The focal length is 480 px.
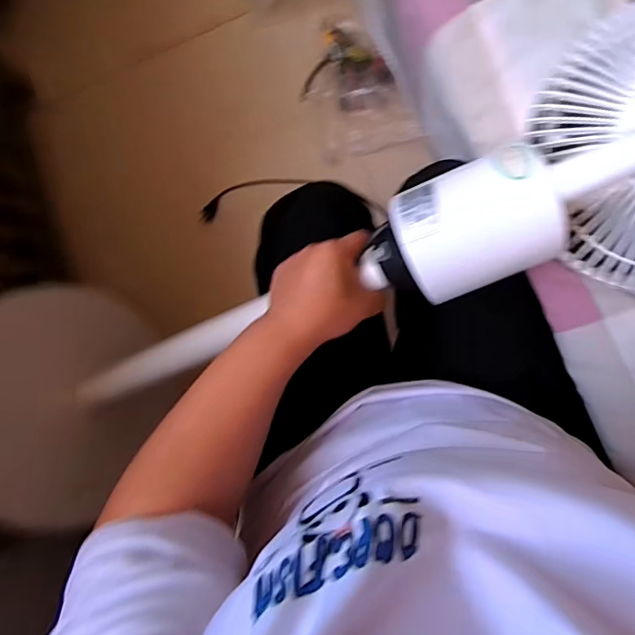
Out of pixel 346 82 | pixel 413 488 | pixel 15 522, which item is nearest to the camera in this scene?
pixel 413 488

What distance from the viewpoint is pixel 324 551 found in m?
0.217

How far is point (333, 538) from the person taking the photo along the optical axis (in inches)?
8.68

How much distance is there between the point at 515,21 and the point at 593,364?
0.337 meters

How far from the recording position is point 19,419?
540 mm

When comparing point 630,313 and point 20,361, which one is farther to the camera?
point 20,361

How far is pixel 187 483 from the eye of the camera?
33.3 cm

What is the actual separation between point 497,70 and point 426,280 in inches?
9.39

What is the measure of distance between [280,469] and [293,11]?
0.874 metres

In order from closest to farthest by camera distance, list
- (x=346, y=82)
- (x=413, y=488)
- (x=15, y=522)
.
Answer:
(x=413, y=488)
(x=15, y=522)
(x=346, y=82)

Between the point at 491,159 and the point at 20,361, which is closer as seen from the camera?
the point at 491,159

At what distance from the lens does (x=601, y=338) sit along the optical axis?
41.1 cm

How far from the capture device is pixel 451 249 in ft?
1.119

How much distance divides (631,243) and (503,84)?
21.0 cm

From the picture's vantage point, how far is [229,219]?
96.5 cm

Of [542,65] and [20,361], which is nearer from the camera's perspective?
[542,65]

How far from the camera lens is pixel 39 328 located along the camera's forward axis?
1.881 feet

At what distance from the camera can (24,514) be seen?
0.515 meters

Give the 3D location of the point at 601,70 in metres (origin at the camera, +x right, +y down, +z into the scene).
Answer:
(0.209, -0.181, 0.316)

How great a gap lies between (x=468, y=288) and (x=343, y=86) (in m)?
0.656

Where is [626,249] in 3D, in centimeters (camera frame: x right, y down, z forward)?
(23.2, -5.1, 32.5)

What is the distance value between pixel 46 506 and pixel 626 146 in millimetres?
613

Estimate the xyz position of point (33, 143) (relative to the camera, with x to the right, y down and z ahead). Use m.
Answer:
(-0.488, -0.313, 0.908)
